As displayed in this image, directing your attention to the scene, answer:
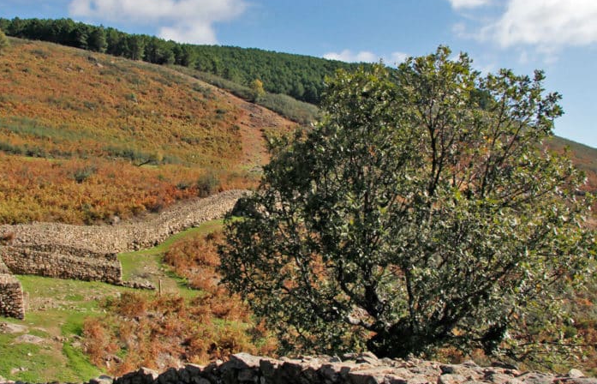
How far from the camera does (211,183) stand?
40.8 meters

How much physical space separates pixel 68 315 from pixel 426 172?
13.9 meters

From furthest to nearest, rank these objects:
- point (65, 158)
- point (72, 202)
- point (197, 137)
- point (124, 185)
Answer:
point (197, 137), point (65, 158), point (124, 185), point (72, 202)

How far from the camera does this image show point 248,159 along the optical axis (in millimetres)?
66057

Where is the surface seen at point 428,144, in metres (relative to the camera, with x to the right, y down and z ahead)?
(3.00, -1.11, 11.74)

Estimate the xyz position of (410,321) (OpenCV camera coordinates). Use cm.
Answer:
(220, 257, 1008)

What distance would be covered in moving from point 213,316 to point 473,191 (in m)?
13.3

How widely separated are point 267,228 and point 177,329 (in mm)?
9423

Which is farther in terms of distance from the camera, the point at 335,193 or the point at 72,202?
the point at 72,202

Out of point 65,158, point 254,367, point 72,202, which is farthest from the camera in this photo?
point 65,158

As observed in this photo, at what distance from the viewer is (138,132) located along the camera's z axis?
211ft

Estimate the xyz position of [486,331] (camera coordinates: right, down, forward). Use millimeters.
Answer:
(3735, 2787, 10347)

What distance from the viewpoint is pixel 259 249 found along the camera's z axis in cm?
1154

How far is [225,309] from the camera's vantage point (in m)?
21.5

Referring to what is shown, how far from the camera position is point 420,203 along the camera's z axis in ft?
33.7

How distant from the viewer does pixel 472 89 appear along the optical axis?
11297mm

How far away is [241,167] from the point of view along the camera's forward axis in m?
60.6

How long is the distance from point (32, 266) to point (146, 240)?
353 inches

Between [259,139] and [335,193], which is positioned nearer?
[335,193]

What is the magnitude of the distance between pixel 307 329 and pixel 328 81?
5601 mm

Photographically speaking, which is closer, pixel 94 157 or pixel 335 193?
pixel 335 193

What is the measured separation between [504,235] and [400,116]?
10.9ft

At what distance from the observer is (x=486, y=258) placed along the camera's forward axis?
9.63m
